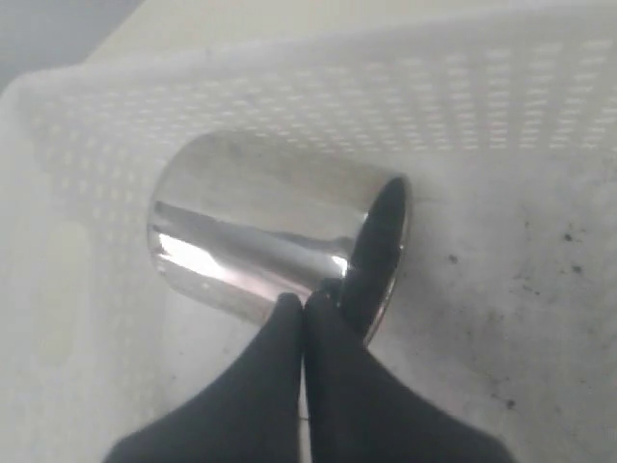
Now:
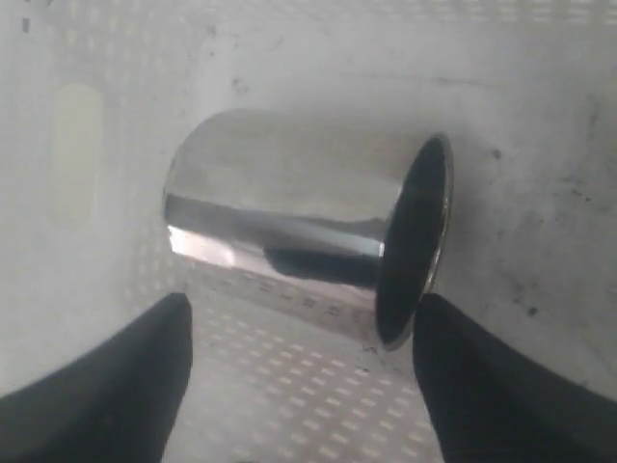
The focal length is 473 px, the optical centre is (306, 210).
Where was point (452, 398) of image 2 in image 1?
on the gripper
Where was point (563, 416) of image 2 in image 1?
on the gripper
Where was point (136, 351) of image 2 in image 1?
on the gripper
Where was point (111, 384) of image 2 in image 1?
on the gripper
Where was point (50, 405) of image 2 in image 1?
on the gripper
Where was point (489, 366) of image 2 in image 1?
on the gripper
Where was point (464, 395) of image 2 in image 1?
on the gripper
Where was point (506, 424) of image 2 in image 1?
on the gripper
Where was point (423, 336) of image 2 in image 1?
on the gripper
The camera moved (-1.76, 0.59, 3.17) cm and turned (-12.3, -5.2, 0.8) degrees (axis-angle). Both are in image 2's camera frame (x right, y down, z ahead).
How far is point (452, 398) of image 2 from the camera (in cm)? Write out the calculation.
Match in image 1: it moves with the camera, so can't triangulate
Depth by eye ≈ 9.6 cm
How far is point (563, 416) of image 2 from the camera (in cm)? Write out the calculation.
Match in image 1: it moves with the camera, so can't triangulate
Depth by eye ≈ 6.5 cm
